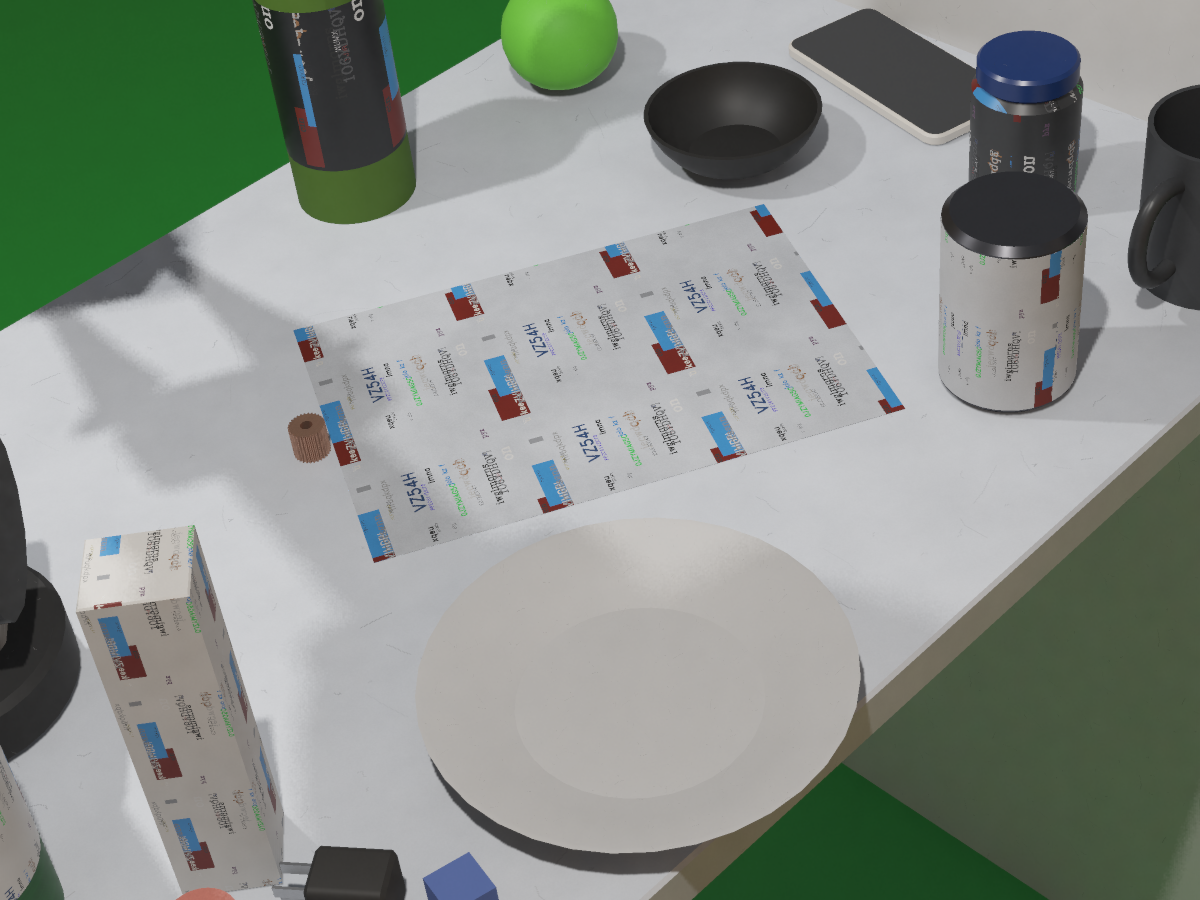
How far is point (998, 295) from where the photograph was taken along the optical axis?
1053 mm

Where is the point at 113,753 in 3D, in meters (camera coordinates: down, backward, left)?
(0.145, -0.988, 0.232)

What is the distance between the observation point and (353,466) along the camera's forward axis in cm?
112.6

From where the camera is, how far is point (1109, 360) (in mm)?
1133

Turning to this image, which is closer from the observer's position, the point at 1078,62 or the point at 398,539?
the point at 398,539

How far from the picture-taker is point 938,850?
75.55 inches

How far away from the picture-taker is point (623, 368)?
1.166 metres

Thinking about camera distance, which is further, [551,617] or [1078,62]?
[1078,62]

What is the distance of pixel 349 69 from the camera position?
1227 mm

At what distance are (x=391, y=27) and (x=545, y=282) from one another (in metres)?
1.999

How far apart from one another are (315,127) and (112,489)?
26.5 centimetres

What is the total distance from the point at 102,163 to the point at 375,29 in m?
1.801

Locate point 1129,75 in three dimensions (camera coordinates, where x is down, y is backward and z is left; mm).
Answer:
(-233, -1290, -330)

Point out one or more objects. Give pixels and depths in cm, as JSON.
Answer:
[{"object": "jar", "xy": [1026, 107], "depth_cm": 118.3}, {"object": "phone", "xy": [892, 73], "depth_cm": 135.3}]

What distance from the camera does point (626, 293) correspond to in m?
1.218

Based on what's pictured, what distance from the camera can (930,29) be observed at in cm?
139.3

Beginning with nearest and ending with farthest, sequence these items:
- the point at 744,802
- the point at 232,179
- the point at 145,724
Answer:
the point at 145,724, the point at 744,802, the point at 232,179

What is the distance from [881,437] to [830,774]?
3.121ft
